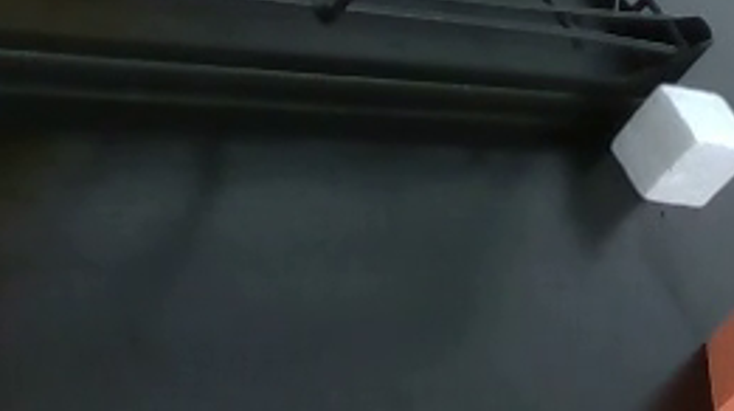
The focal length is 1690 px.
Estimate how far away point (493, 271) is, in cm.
52.4
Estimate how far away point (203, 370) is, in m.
0.418
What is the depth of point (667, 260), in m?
0.591
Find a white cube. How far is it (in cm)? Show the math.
Pixel: (684, 147)
Endpoints: (641, 106), (721, 185)
Span in the image = √((721 − 641)² + (185 − 106)²) = 112 px
True span ≈ 4.2 cm
Distance = focal length × true span / span in the image = 1690 × 4.2 / 112 = 63.4 cm
